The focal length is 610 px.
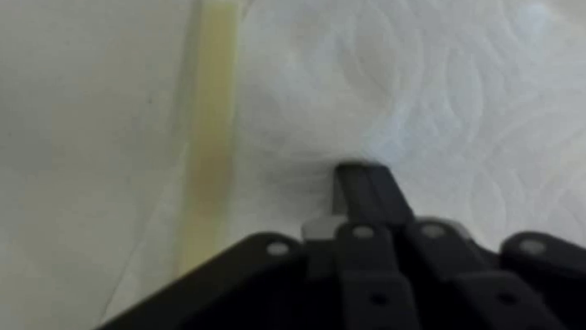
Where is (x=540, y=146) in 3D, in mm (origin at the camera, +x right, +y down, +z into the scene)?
(67, -5, 171)

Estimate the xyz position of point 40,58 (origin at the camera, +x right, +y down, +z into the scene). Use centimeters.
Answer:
(-6.3, -2.7, 14.9)

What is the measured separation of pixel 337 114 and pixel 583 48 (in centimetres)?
6.5

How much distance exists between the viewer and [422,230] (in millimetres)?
132

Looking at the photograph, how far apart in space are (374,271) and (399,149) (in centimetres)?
6.3

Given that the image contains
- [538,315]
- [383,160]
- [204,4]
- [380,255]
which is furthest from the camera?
[383,160]

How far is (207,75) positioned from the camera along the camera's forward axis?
6.05 inches

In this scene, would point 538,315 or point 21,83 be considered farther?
point 21,83

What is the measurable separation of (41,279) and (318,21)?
10.7cm

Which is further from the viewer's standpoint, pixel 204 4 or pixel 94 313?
pixel 94 313

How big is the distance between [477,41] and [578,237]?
6.9 cm

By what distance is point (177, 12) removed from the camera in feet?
0.48

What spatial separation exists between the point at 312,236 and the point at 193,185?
0.04 metres

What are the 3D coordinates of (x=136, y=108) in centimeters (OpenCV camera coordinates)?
(-4.1, -1.5, 15.7)

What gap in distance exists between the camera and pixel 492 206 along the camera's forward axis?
0.18 metres

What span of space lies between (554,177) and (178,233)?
106 millimetres

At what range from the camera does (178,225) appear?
17.1 cm

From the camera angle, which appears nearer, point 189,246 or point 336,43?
point 336,43

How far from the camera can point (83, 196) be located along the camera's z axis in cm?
16.5

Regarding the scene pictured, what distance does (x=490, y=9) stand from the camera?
6.05 inches

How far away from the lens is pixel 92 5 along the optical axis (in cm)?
14.5

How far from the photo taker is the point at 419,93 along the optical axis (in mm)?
160

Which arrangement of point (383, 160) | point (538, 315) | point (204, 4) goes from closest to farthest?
1. point (538, 315)
2. point (204, 4)
3. point (383, 160)
